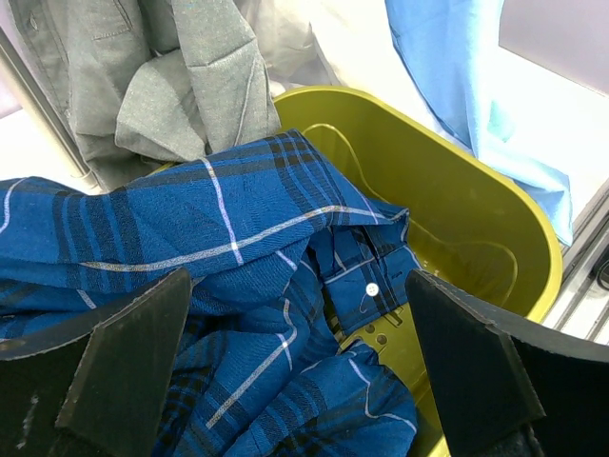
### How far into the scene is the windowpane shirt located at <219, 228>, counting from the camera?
The picture puts the windowpane shirt located at <219, 228> at a depth of 7.2 inches.

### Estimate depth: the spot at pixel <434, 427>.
By my estimate, the spot at pixel <434, 427> is 8.8 inches from the camera.

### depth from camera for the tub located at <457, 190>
In this image, the depth of the tub located at <457, 190> is roughly 12.8 inches.

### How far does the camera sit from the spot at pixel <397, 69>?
The scene depth at the spot at pixel <397, 69> is 13.7 inches.

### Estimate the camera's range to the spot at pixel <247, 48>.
The picture puts the spot at pixel <247, 48> at a depth of 10.3 inches.

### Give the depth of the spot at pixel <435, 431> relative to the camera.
The depth of the spot at pixel <435, 431> is 8.5 inches.

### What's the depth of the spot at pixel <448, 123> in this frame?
The estimated depth of the spot at pixel <448, 123> from the camera is 16.5 inches.

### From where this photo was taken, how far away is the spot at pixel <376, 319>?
The z-distance from the camera to the spot at pixel <376, 319> is 14.3 inches.

